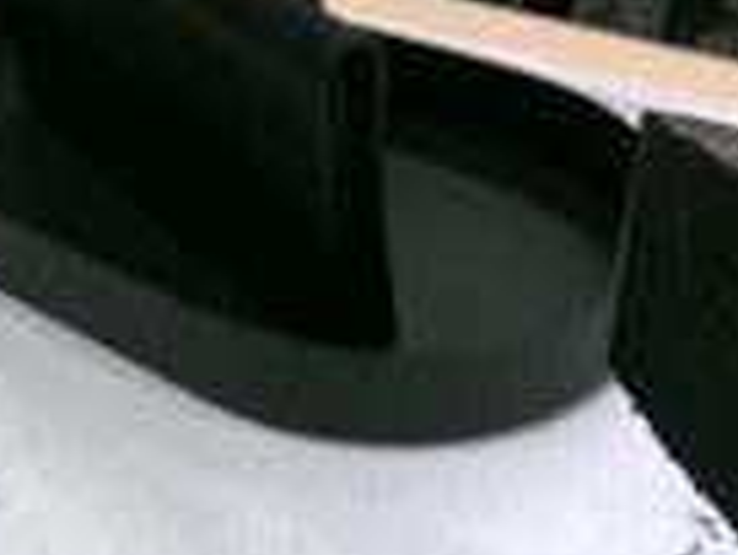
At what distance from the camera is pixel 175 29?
298mm

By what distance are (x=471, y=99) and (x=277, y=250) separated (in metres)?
0.12

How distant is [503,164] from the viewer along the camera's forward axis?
0.39 metres

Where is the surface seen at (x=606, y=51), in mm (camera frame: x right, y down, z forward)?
(92, -91, 500)

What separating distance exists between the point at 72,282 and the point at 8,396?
0.112 feet

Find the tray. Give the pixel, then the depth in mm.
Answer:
(51, 277), 307 mm

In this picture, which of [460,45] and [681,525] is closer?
[681,525]

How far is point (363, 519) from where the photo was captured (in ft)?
0.88

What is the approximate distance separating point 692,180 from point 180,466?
0.19 m

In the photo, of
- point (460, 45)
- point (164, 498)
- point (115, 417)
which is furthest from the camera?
point (460, 45)

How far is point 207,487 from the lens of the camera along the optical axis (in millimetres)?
273

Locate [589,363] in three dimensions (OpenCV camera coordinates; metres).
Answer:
(0.050, 0.020, 0.296)

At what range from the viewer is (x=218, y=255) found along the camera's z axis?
34.0 centimetres

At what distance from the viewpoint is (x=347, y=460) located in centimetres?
28.4

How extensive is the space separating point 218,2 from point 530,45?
0.25 m

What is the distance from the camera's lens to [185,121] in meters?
0.32

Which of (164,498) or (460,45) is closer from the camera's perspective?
(164,498)

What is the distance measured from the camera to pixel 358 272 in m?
0.29
